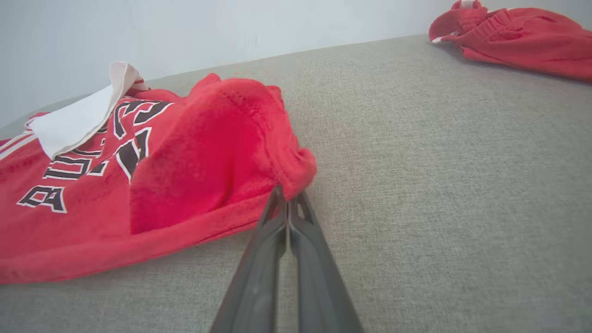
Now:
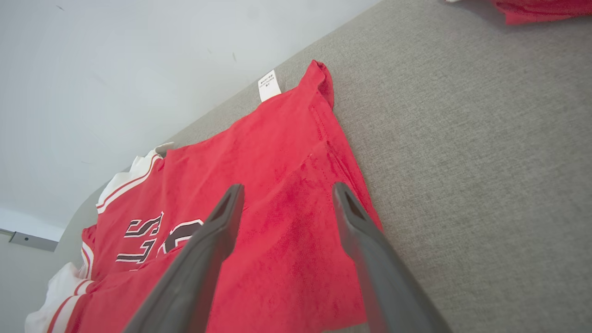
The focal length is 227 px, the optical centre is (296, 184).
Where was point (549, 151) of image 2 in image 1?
[470, 115]
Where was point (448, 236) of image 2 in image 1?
[397, 143]
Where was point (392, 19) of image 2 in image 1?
[392, 44]
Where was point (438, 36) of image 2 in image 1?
[420, 57]
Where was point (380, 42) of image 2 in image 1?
[380, 51]
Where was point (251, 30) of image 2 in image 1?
[279, 23]
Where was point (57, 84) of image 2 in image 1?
out of view
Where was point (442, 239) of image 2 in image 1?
[393, 143]
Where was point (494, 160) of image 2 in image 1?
[436, 114]
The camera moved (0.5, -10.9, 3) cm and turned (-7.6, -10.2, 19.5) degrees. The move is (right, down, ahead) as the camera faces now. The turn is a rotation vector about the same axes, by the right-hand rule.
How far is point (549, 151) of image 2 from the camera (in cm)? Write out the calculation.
Same point in image 1: (470, 115)
Lens distortion: too large to triangulate
Depth: about 11.5 cm
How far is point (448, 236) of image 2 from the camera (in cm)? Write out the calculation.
Same point in image 1: (397, 143)
Lens distortion: small
Corrected for the turn = (397, 143) rotated by (7.6, 10.2, -19.5) degrees = (427, 62)
Parallax in y = 62 - 236 = -174 px
Pixels from centre = 62 - 184 = -122 px
Depth = (focal length * move down - pixels from centre * move ahead) / parallax = (227 * (-10.9) - (-122) * 3) / (-174) = (-2474.3 - (-366)) / (-174) = -2108.3 / (-174) = 12.1 cm
